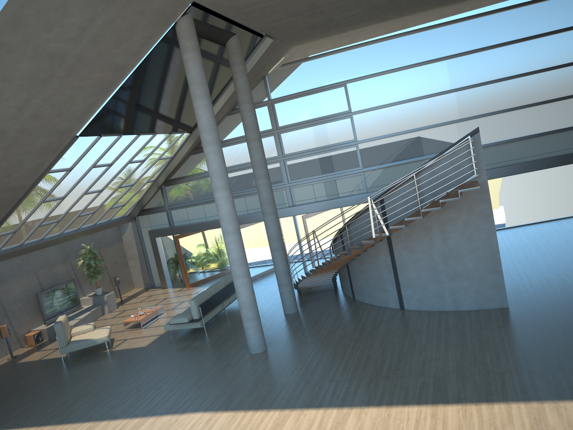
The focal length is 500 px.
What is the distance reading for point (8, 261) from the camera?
1480cm

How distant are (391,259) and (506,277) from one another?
3026 millimetres

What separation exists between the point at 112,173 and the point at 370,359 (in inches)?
354

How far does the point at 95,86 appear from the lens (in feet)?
31.7

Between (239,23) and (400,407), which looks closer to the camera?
(400,407)

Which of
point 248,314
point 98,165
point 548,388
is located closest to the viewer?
point 548,388

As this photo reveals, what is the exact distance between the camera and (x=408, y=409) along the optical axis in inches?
277

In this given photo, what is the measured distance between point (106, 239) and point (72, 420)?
10.7 metres

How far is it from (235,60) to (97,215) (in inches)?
296

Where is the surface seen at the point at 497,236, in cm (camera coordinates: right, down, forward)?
(677, 69, 1590)

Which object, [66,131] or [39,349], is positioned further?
[39,349]

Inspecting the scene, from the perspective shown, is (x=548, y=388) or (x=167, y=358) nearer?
(x=548, y=388)

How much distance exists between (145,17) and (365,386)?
739 cm

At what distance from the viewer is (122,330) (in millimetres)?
14267

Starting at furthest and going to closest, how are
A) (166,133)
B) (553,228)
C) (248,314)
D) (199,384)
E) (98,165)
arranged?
1. (553,228)
2. (166,133)
3. (98,165)
4. (248,314)
5. (199,384)

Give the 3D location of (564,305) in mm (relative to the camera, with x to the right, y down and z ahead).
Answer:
(5296, 1719, 9441)

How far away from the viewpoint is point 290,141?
15.9 m

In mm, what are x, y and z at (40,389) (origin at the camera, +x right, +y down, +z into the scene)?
(-5402, 3841, 10901)

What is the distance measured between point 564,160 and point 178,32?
11220 millimetres

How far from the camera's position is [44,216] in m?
13.3

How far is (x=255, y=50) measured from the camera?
13.3 metres

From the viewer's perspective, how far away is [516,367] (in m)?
7.54

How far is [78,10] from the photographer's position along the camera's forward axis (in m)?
7.56
